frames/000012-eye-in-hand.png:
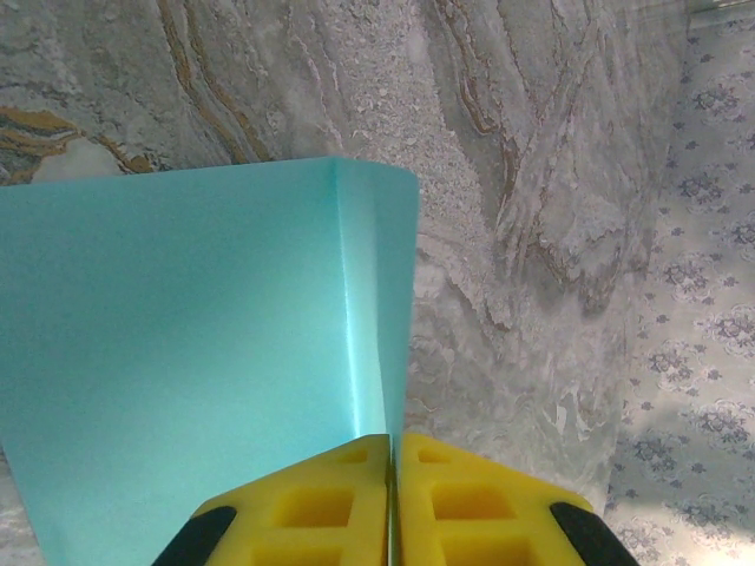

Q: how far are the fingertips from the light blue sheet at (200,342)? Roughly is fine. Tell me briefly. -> 2 inches from the fingertips.
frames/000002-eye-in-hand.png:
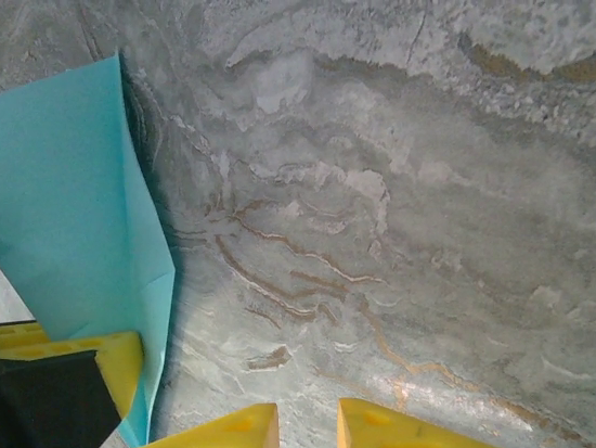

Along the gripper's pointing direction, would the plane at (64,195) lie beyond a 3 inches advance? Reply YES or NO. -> YES
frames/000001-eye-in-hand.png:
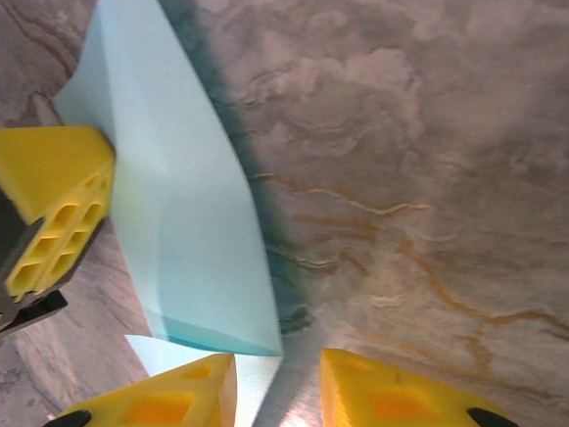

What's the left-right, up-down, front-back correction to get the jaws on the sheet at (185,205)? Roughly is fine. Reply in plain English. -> 1 inch to the left, 1 inch up and 2 inches forward to reach the sheet at (185,205).
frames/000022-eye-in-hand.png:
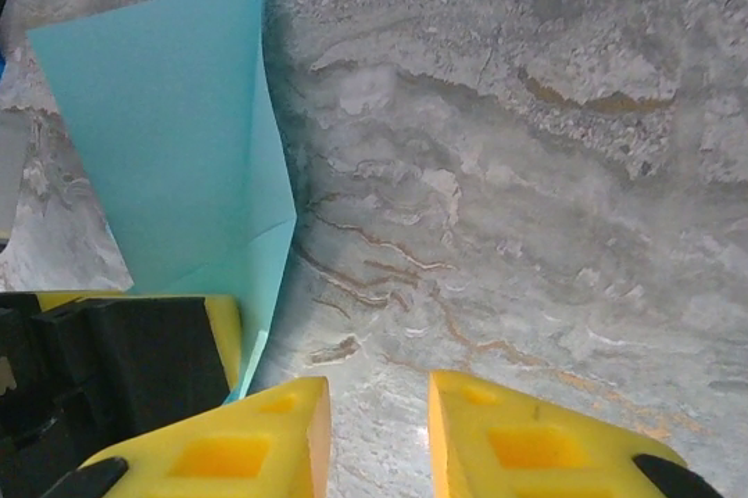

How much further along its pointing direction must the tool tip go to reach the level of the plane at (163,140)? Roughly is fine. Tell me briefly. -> Estimated 5 inches.
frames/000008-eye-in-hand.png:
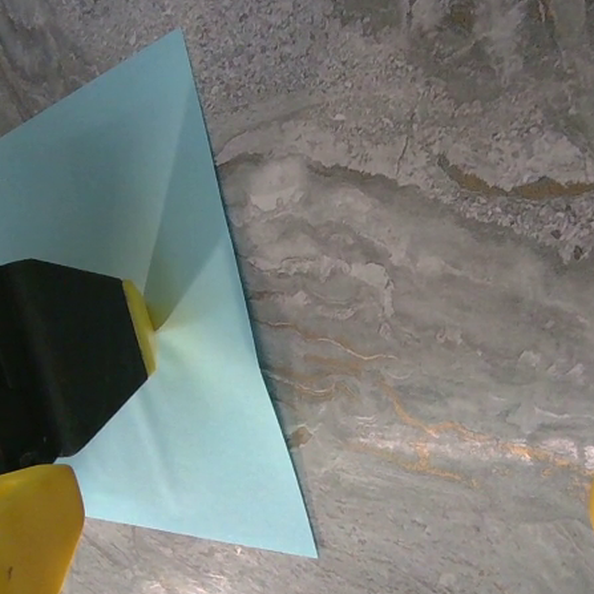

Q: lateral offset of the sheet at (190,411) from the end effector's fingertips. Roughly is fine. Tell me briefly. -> Should be 2 inches to the left.
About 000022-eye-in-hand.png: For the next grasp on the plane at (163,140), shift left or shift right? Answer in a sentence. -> I'd say left.
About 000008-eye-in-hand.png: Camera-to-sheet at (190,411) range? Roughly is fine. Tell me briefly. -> Estimated at 8 inches.
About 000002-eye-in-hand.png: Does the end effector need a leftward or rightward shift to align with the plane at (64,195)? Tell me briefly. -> Should be left.
